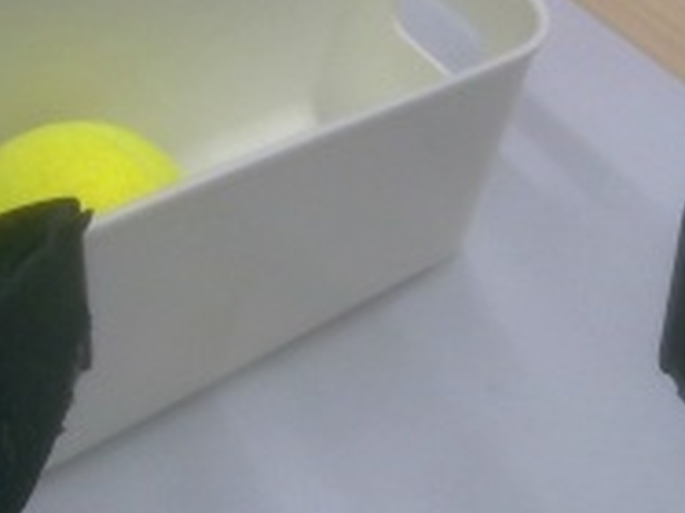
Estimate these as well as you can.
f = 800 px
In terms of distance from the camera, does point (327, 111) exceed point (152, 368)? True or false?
True.
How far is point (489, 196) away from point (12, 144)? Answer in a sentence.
Going straight from point (489, 196) to point (12, 144) covers 0.164 metres.
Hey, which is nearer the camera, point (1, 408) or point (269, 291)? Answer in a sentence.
Depth-wise, of point (1, 408) and point (269, 291), the nearer is point (1, 408).
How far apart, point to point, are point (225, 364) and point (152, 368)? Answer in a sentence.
Taking depth into account, point (225, 364) and point (152, 368) are 0.027 metres apart.
